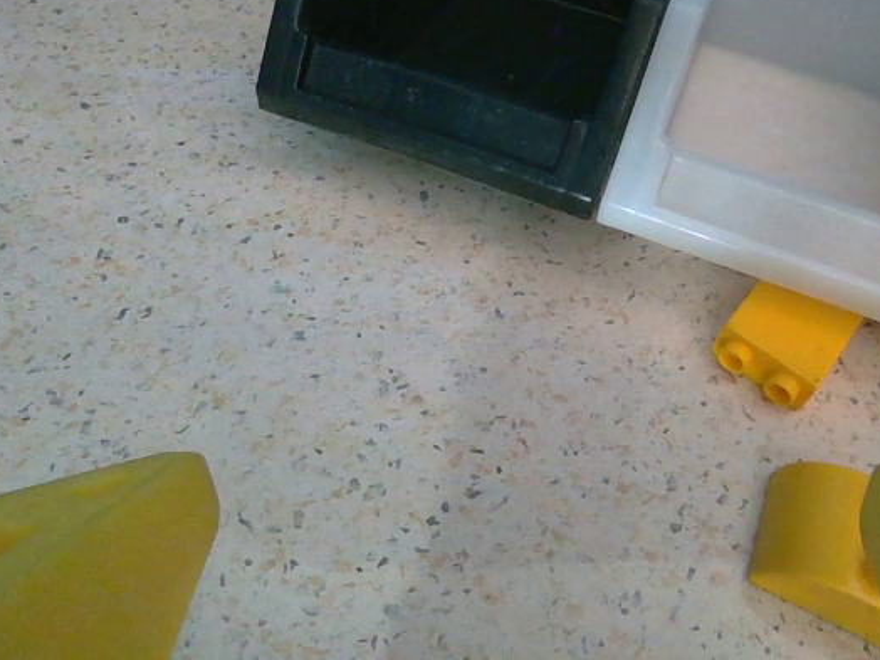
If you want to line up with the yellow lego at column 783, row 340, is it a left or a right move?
Right
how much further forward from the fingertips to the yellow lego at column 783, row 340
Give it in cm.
9.6 centimetres
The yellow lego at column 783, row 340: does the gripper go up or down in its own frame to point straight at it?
Down
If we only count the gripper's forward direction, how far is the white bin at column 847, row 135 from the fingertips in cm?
22.0 centimetres
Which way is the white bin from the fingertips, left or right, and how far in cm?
Right 13.9 centimetres
